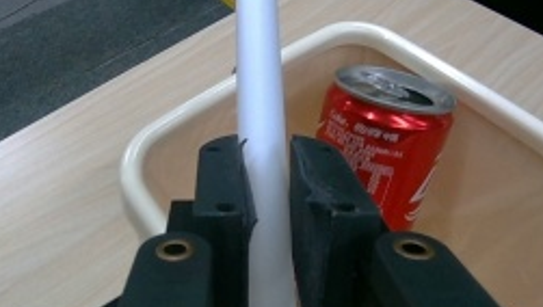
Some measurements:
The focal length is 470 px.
Operator: Tell me which of the cream square bin @ (141, 158) and the long white tube @ (262, 91) sits nearer to the lens.
Robot: Of the long white tube @ (262, 91) and the cream square bin @ (141, 158), the one nearer the lens is the long white tube.
Operator: Which is the closer of the two, the surface at (524, 52) or the surface at (464, 102)?
Robot: Between the surface at (464, 102) and the surface at (524, 52), the nearer to the camera turns out to be the surface at (464, 102).
Operator: Seen from the camera, which is farther off, the surface at (241, 208) or the red soda can @ (381, 145)?
Robot: Of the surface at (241, 208) and the red soda can @ (381, 145), the one sitting further away is the red soda can @ (381, 145).
Operator: Give me the range from the camera to the surface at (42, 262). Give it in inches. Round it.
Robot: The surface at (42, 262) has a depth from the camera of 12in.
Operator: Is the surface at (306, 27) farther from the camera than the surface at (455, 195)? Reply YES or NO.
Robot: YES
Operator: What depth would a depth sensor at the camera report for the surface at (31, 182) in inches? Round it.
Robot: The camera sees the surface at (31, 182) at a depth of 14in.
Operator: Any idea how far the surface at (306, 27) is from the long white tube @ (262, 91) in inches? Round it.
Robot: A straight line from the surface at (306, 27) to the long white tube @ (262, 91) would be 15in long.
